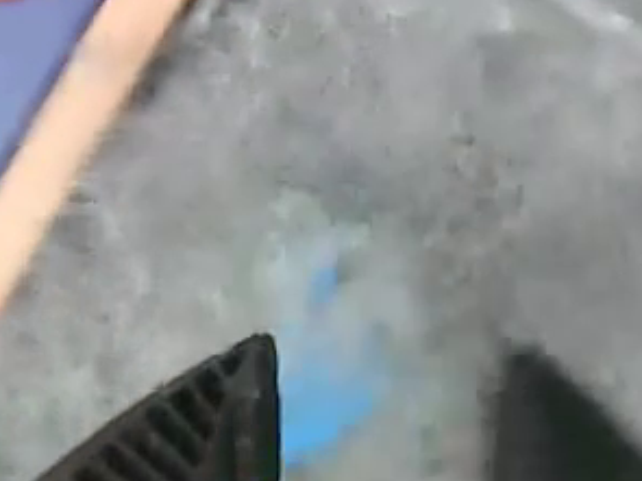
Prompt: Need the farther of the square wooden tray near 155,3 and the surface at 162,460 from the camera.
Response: the square wooden tray near 155,3

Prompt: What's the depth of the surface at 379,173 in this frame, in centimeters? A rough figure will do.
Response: 17 cm

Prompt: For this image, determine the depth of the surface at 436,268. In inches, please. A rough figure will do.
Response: 7 in

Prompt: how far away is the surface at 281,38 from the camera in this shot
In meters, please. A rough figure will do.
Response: 0.16 m

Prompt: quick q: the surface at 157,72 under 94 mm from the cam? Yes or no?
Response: no

